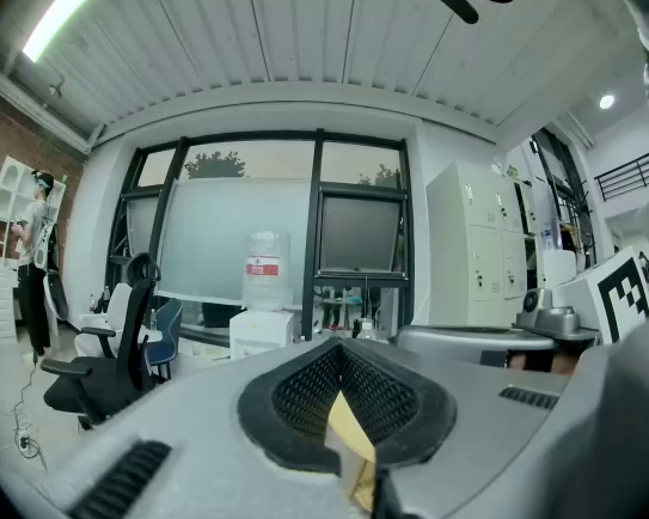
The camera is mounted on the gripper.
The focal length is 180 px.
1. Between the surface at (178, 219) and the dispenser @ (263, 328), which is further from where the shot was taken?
the surface at (178, 219)
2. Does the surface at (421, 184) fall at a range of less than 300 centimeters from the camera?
yes
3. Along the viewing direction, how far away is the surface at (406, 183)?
161.0 centimeters
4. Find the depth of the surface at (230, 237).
162.7 centimeters
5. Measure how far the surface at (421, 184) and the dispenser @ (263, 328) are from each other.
162.1 centimeters
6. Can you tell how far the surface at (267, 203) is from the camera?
164.9 centimeters
